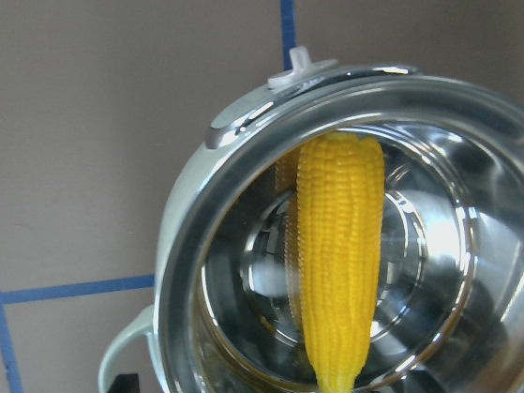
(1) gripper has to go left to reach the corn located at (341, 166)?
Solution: No.
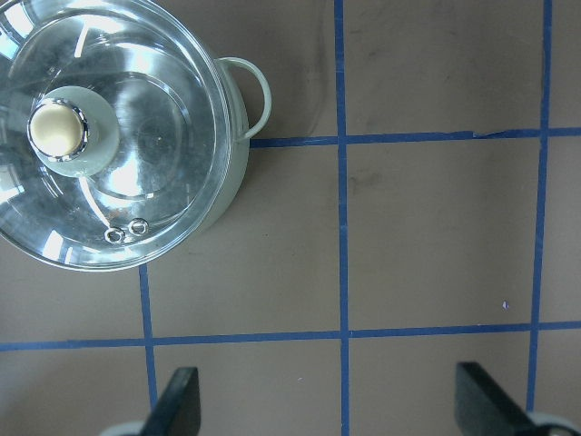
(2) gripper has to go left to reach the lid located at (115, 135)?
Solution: Yes.
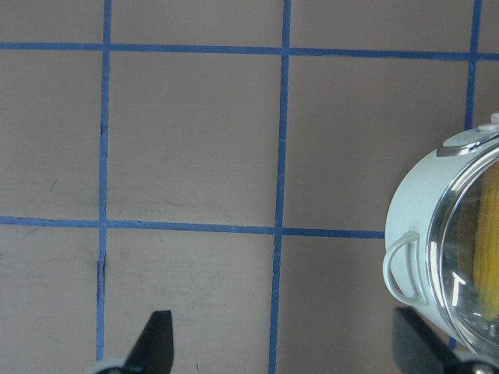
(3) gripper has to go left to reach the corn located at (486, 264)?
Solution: No.
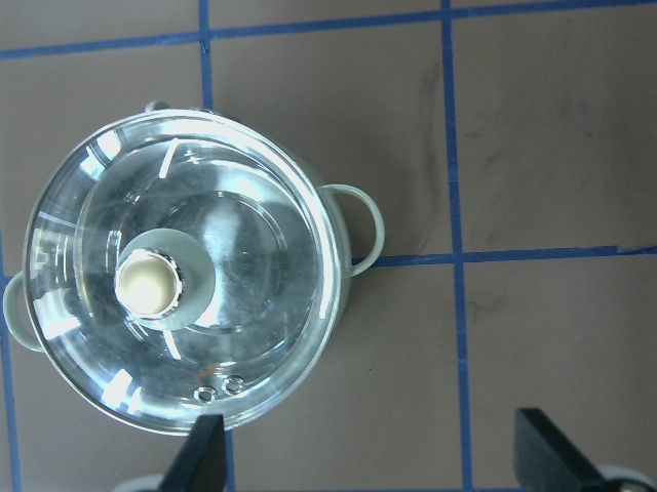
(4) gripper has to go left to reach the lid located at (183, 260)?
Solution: Yes.
